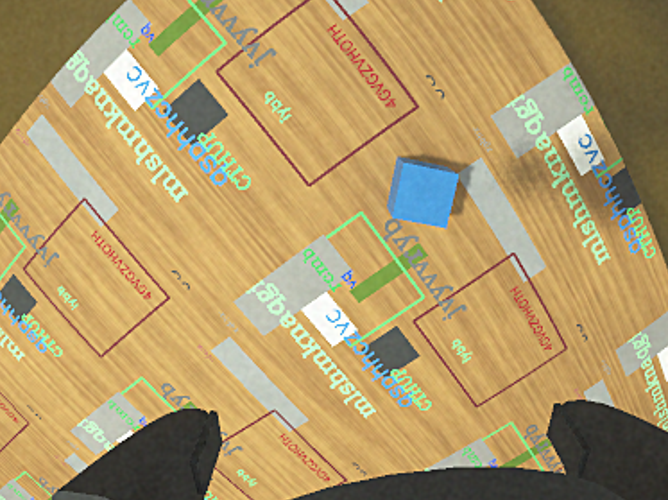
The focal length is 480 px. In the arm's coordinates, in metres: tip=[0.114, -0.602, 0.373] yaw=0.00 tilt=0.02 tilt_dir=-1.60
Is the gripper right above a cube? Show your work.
Cube: at (421, 192)
Spot straight below the gripper: (353, 186)
Error right in the image: about 0.048 m
Error up in the image: about 0.002 m
Image right, in the arm's axes = (cos(yaw), sin(yaw)) = (cos(0.00), sin(0.00)) = (1.000, 0.000)
Image up, in the arm's axes = (-sin(yaw), cos(yaw)) = (0.000, 1.000)
Move = error right * image right + error up * image up = 0.048 * (1.000, 0.000) + 0.002 * (0.000, 1.000) = (0.048, 0.002) m
Goal = tip + move = (0.114, -0.602) + (0.048, 0.002) = (0.162, -0.600) m
Length of the move = sqrt(0.048^2 + 0.002^2) = 0.048 m
Lined up (within 0.02 m)? 0.048 >= 0.02, so no
